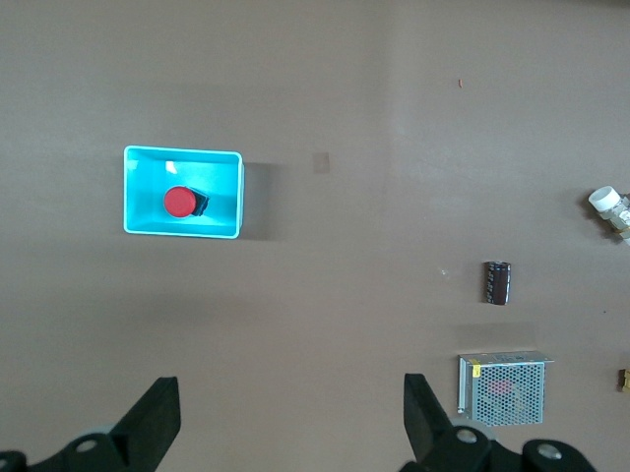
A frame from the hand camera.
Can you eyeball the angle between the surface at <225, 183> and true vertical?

89 degrees

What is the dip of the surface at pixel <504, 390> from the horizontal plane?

3 degrees

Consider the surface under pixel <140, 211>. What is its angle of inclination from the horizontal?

83 degrees

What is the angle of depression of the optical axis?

84 degrees

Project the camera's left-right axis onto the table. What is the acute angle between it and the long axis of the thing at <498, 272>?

88 degrees

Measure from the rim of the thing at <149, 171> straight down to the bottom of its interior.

7.0 centimetres

